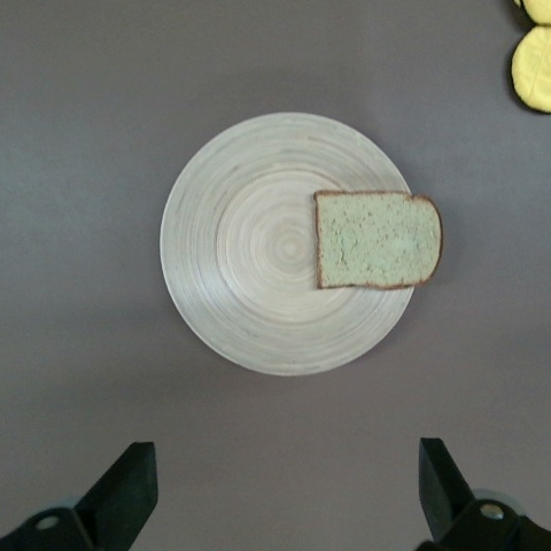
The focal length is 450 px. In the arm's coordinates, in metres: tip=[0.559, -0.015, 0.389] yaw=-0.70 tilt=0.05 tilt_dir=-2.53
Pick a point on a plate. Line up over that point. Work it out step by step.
Plate: at (239, 235)
Where the gripper would land: (314, 287)
Error right in the picture ~ -0.090 m
Error up in the picture ~ 0.065 m
Picture right, in the arm's axes = (cos(yaw), sin(yaw)) = (cos(-0.70), sin(-0.70)) = (0.765, -0.644)
Picture up, in the arm's axes = (-sin(yaw), cos(yaw)) = (0.644, 0.765)
Move = error right * picture right + error up * picture up = -0.090 * (0.765, -0.644) + 0.065 * (0.644, 0.765) = (-0.027, 0.108) m
Target = tip + move = (0.559, -0.015) + (-0.027, 0.108) = (0.532, 0.093) m
Length of the move = sqrt((-0.027)**2 + 0.108**2) = 0.111 m
Lined up before moving (within 0.02 m)? 0.111 >= 0.02, so no
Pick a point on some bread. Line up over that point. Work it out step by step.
Bread: at (379, 238)
Where the gripper would land: (314, 287)
Error right in the picture ~ 0.075 m
Error up in the picture ~ 0.061 m
Picture right, in the arm's axes = (cos(yaw), sin(yaw)) = (cos(-0.70), sin(-0.70)) = (0.765, -0.644)
Picture up, in the arm's axes = (-sin(yaw), cos(yaw)) = (0.644, 0.765)
Move = error right * picture right + error up * picture up = 0.075 * (0.765, -0.644) + 0.061 * (0.644, 0.765) = (0.097, -0.002) m
Target = tip + move = (0.559, -0.015) + (0.097, -0.002) = (0.656, -0.017) m
Length of the move = sqrt(0.097**2 + (-0.002)**2) = 0.097 m
Lined up before moving (within 0.02 m)? 0.097 >= 0.02, so no
